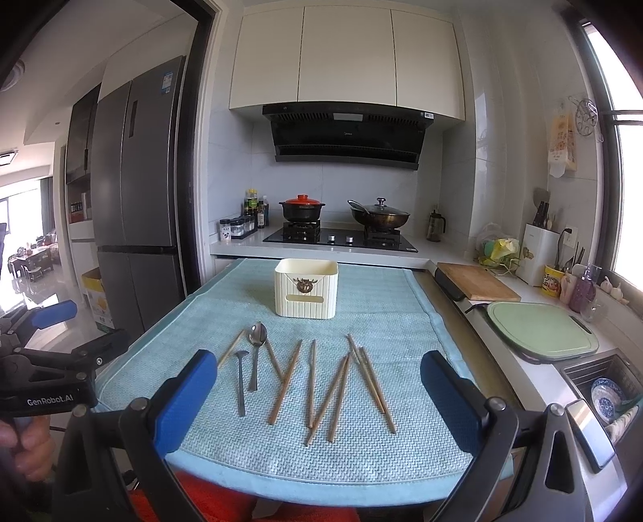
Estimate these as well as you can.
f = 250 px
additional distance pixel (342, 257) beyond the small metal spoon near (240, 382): 657 mm
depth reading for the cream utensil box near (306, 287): 615 mm
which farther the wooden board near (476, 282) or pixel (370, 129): Pixel (370, 129)
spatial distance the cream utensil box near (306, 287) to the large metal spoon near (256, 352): 207 mm
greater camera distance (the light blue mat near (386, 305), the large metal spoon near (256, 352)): The light blue mat
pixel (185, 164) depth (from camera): 920 mm
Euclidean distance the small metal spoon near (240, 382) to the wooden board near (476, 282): 767 mm
